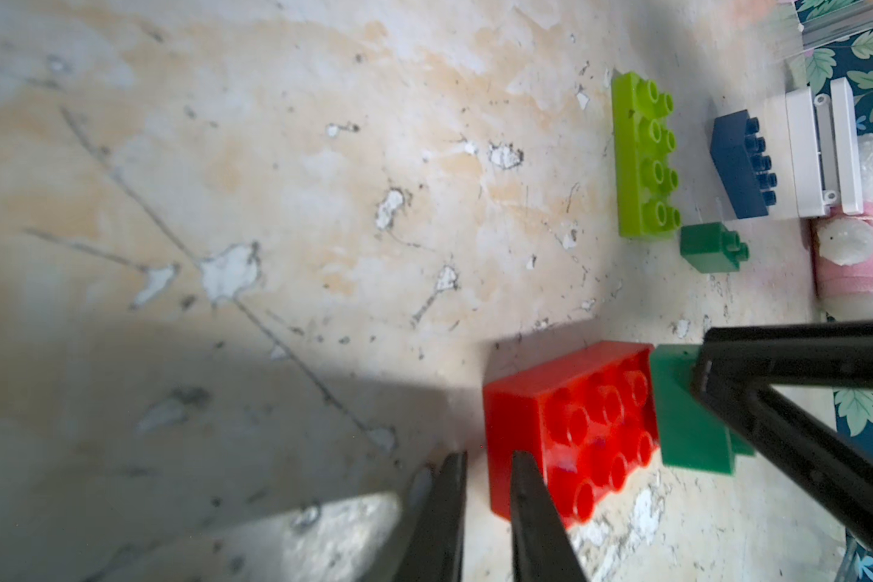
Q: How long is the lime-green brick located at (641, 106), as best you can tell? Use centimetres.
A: 6.2 cm.
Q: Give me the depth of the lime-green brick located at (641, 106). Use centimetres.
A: 17.1 cm.
